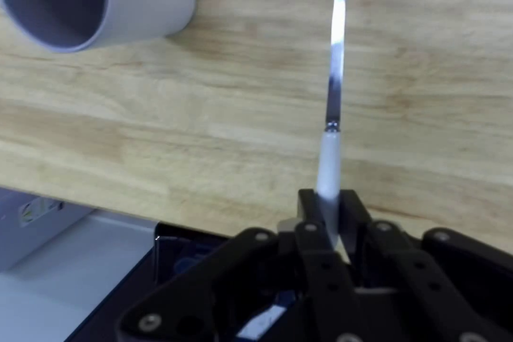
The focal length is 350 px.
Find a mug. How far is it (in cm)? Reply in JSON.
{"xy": [71, 25], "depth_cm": 23.8}
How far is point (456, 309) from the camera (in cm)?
7.8
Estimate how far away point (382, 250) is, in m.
0.110
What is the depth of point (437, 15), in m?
0.266
